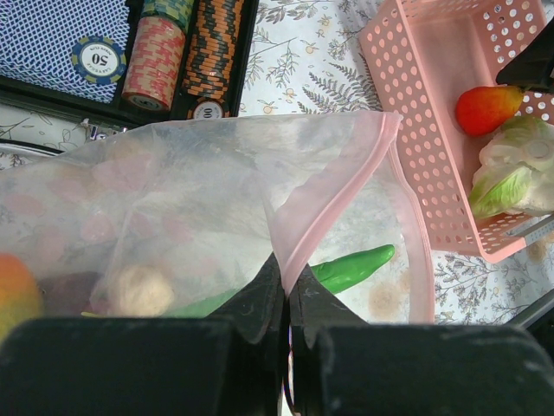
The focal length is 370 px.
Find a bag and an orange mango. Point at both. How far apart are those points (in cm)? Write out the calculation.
Bag: at (106, 233), depth: about 30.3 cm
Orange mango: at (488, 104), depth: about 43.1 cm
Gap across the image: about 40.7 cm
Depth gap = 43.1 - 30.3 = 12.8 cm
Total distance = sqrt(gap across the image^2 + depth gap^2) = sqrt(40.7^2 + 12.8^2) = 42.7 cm
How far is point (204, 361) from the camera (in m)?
0.032
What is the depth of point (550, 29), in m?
0.358
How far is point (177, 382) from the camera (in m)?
0.031
